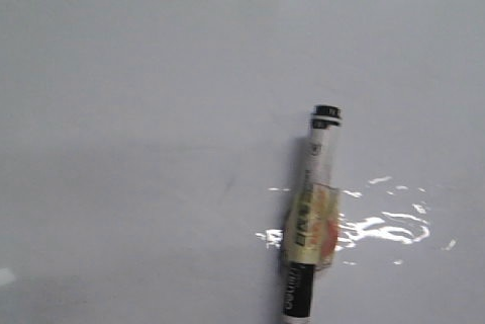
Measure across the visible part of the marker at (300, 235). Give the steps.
Physical span ≈ 2.0 cm
Edges: (285, 232), (323, 240)
Span in the image = √((323 - 285)² + (240 - 232)²) = 39 px
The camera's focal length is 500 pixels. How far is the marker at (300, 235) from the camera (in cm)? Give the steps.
Distance from the camera = focal length · physical span / span in the image = 500 · 2.0 / 39 = 25.6 cm
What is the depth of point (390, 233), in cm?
28.0
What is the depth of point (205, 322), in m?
0.269
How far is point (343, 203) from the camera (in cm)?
27.6
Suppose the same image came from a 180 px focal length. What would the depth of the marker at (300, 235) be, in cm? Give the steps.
Distance from the camera = focal length · physical span / span in the image = 180 · 2.0 / 39 = 9.2 cm
